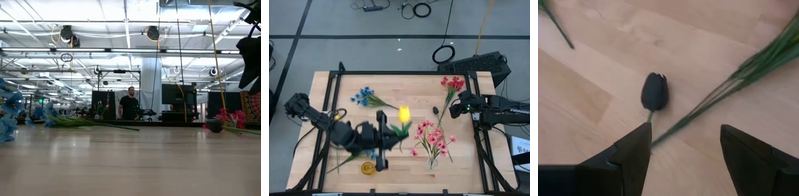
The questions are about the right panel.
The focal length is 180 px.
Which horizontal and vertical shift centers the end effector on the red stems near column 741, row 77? right 70 mm, up 9 mm
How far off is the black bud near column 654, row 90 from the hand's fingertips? 106 mm
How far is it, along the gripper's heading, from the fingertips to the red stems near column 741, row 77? 102 mm
